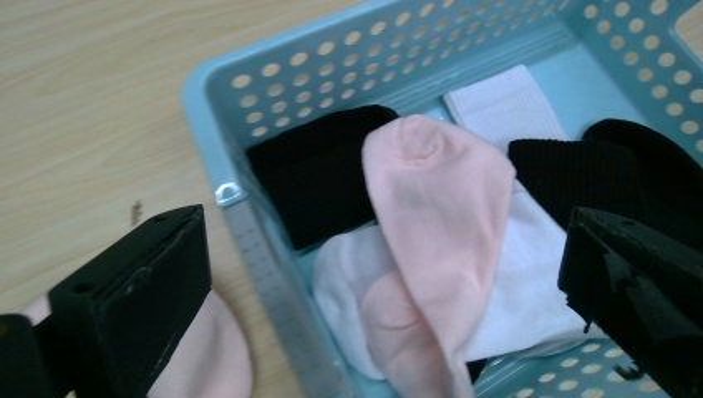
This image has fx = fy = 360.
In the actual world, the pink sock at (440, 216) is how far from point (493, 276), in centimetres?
About 4.0 centimetres
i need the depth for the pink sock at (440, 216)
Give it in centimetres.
About 19.1 centimetres
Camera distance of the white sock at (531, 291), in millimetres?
About 187 millimetres
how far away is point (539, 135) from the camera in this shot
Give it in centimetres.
About 24.5 centimetres
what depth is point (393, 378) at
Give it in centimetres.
About 18.6 centimetres
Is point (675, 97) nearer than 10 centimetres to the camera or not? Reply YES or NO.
NO
